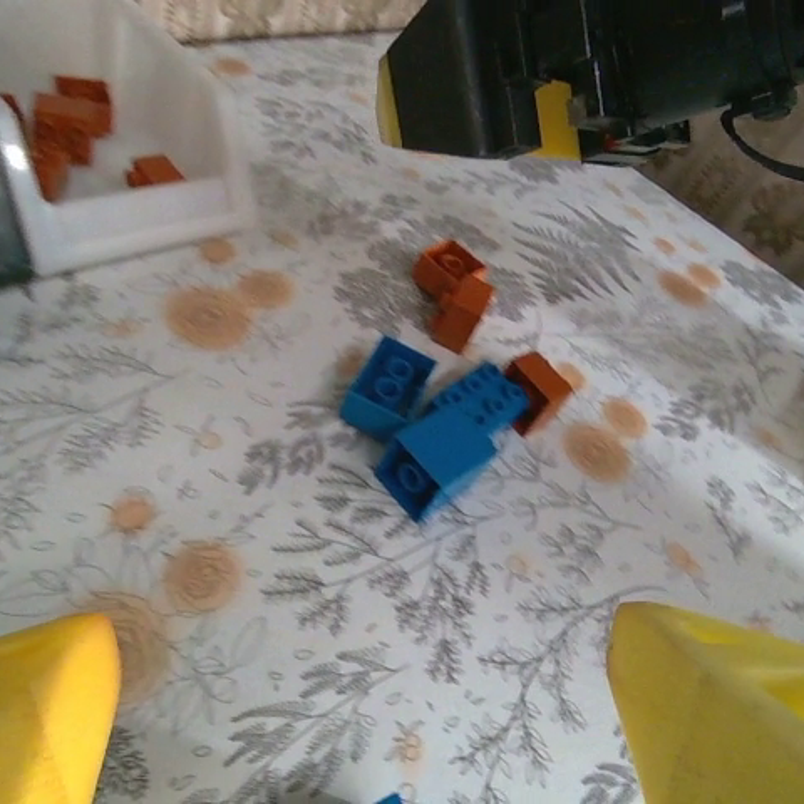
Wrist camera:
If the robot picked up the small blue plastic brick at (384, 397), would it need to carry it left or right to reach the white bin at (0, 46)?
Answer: Left.
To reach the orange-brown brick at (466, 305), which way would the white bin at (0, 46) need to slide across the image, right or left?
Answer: Right.
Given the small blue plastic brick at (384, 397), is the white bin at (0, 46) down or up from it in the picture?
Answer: Up.
